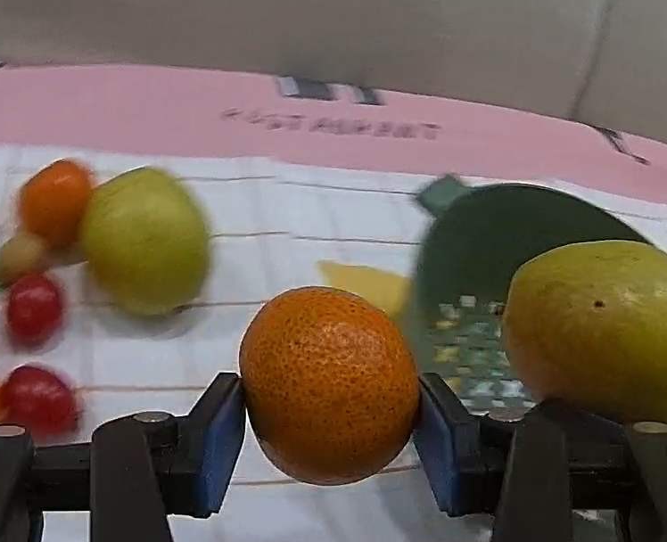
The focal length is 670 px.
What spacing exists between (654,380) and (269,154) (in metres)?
0.325

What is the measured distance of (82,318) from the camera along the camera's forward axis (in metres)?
0.304

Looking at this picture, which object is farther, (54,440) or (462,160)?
(462,160)

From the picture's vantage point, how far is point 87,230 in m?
0.290

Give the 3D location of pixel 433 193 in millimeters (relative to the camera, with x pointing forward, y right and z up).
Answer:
(307, 47, 36)

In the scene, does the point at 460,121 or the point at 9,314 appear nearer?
the point at 9,314

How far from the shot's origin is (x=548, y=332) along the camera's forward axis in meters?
0.156

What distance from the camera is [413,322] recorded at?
0.844 ft

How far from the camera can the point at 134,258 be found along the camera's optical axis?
0.934 feet

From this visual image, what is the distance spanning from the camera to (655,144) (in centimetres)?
62.1

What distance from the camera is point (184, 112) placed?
43.4 centimetres

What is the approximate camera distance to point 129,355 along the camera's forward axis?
29.9 centimetres

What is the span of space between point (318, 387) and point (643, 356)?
76 mm

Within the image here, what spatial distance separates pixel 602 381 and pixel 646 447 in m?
0.061

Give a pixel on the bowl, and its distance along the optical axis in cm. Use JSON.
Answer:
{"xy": [520, 217], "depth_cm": 34.2}

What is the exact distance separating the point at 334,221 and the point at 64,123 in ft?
0.602

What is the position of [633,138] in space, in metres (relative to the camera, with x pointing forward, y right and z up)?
(0.612, 0.303, 0.130)
